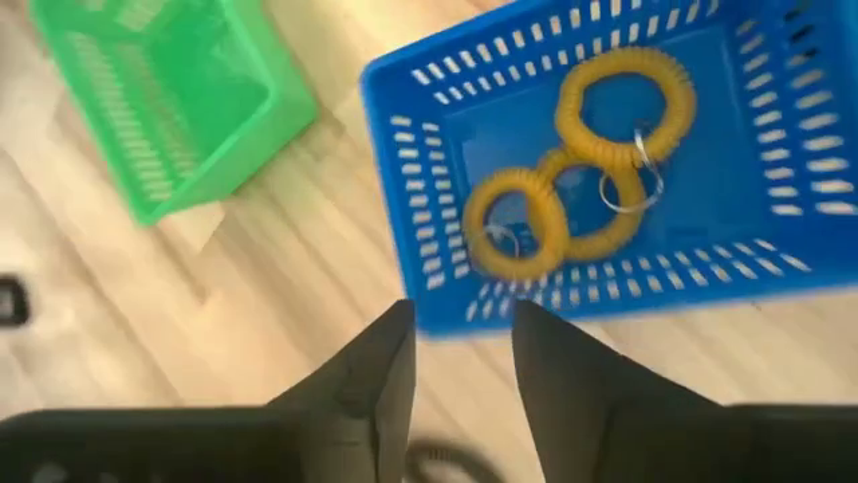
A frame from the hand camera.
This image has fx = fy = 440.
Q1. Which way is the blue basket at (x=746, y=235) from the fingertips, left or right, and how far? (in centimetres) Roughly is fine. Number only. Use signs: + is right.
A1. 12

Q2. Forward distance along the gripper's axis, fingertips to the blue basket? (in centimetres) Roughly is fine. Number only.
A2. 7

